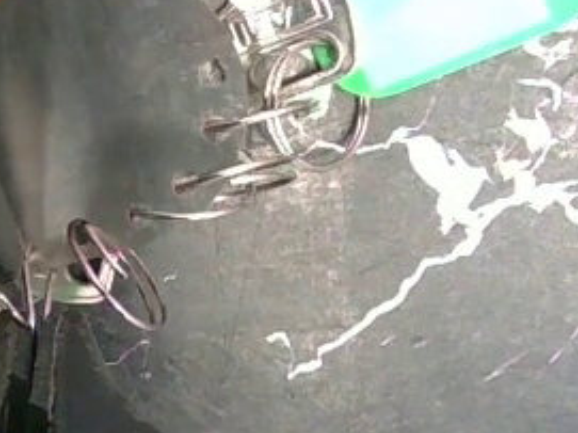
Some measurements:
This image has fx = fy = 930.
**Question:** Please report the distance between the lens and the spot at (404, 186). Use inches. Answer in JSON.
**Answer:** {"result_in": 7.1}

**Question:** Can you tell how far the spot at (342, 152) is from the camera? Use inches. Answer in JSON.
**Answer:** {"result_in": 6.9}

**Question:** How far does the spot at (84, 427) lie from the point of view of this shot? Use inches. Answer in JSON.
**Answer:** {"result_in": 3.6}

**Question:** How much distance lies between the spot at (480, 175) and the spot at (84, 427), point to point? Use inches. Answer in JSON.
**Answer:** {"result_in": 4.3}

